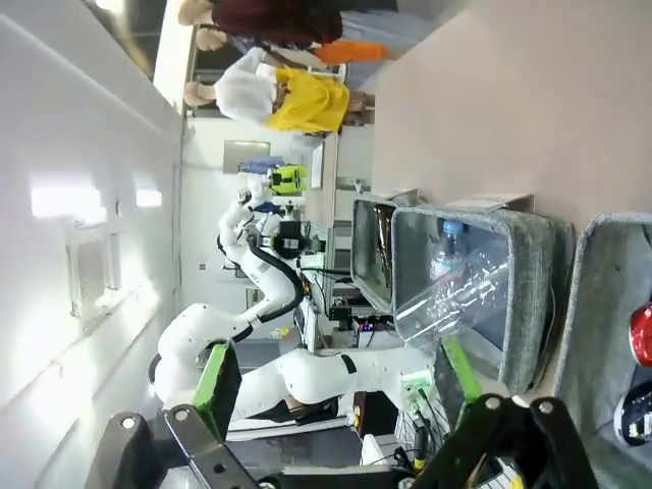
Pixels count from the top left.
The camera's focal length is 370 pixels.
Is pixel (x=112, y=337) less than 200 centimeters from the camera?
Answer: No.
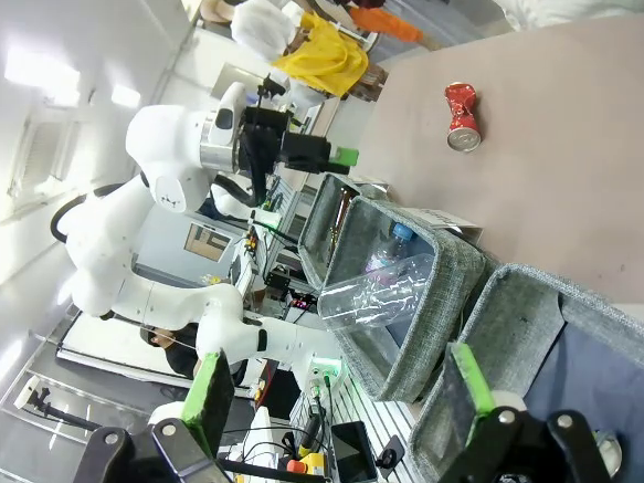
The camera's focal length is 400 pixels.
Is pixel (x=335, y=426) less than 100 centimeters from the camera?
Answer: Yes.
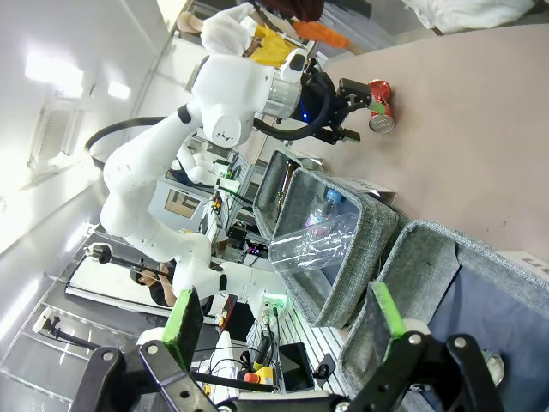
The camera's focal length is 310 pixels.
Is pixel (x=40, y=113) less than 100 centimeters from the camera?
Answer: No.
